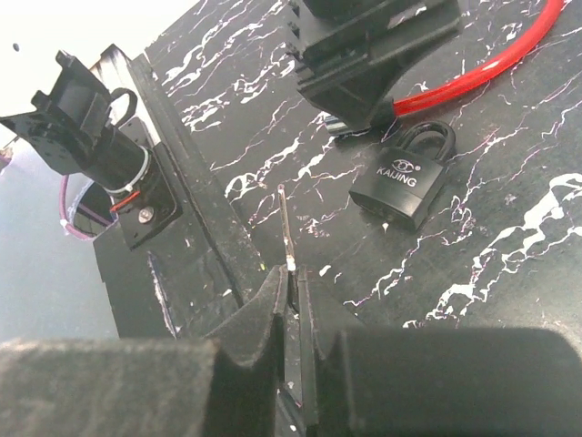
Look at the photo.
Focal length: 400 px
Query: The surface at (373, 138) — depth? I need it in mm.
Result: 343
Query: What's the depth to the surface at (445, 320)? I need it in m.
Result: 0.250
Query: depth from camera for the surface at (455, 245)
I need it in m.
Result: 0.270
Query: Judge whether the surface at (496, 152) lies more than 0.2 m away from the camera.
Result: Yep.
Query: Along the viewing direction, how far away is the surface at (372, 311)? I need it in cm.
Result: 27.4
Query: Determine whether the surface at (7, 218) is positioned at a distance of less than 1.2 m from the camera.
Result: Yep.
